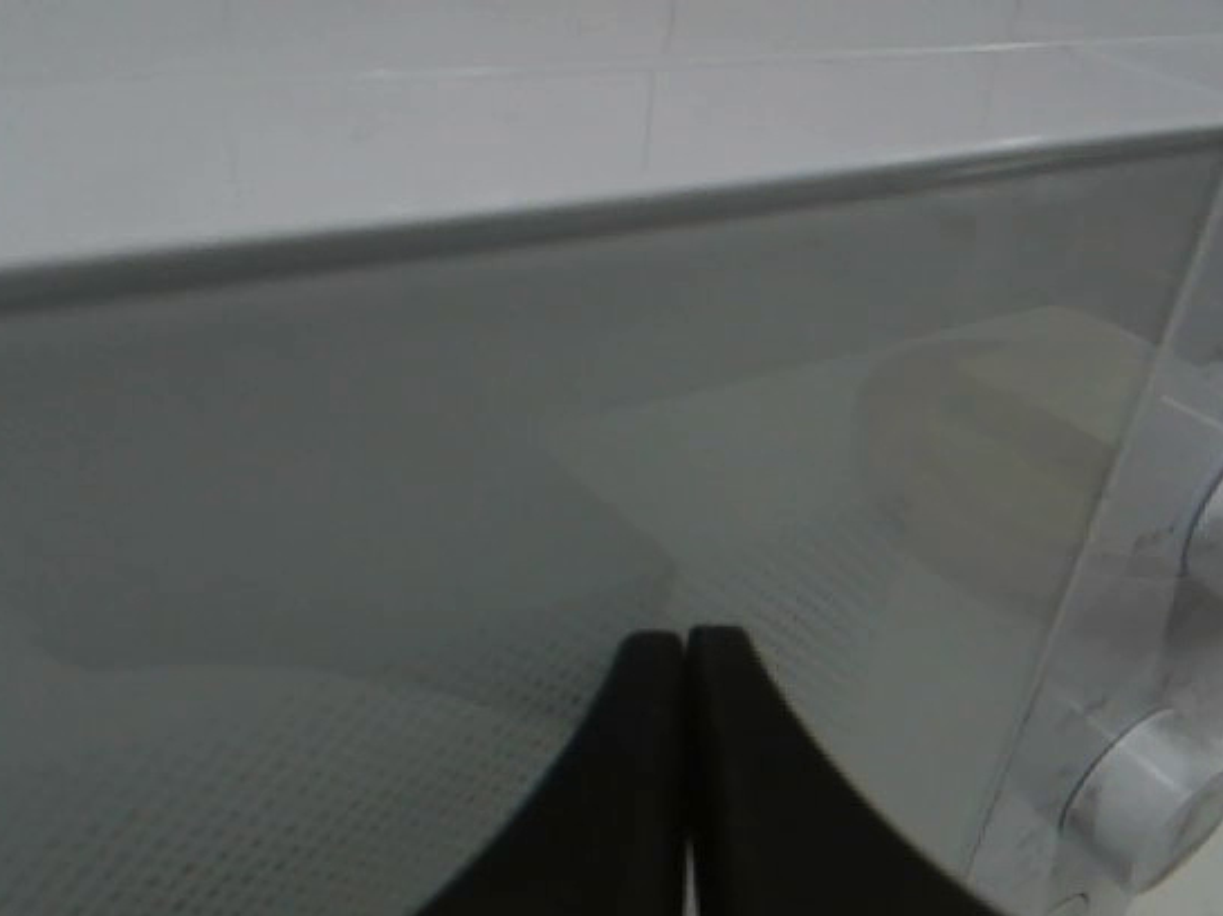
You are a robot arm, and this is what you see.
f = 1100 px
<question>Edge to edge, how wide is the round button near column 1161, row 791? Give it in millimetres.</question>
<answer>30</answer>
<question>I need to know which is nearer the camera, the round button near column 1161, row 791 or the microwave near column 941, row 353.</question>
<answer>microwave</answer>
